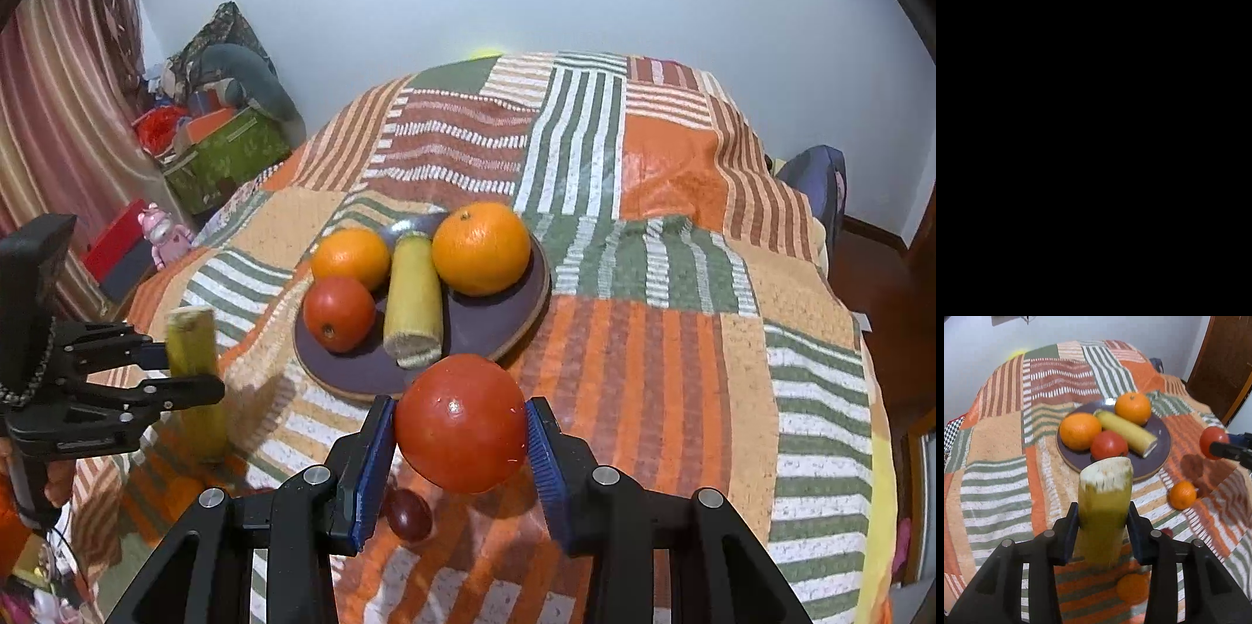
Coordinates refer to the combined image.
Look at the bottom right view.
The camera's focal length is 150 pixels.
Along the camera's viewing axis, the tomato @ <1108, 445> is 17 cm out.
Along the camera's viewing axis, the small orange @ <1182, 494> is 16 cm out.
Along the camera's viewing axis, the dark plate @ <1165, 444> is 22 cm out.
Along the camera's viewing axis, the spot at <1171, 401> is 30 cm out.
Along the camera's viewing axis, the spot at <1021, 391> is 28 cm out.
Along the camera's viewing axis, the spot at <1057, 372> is 30 cm out.
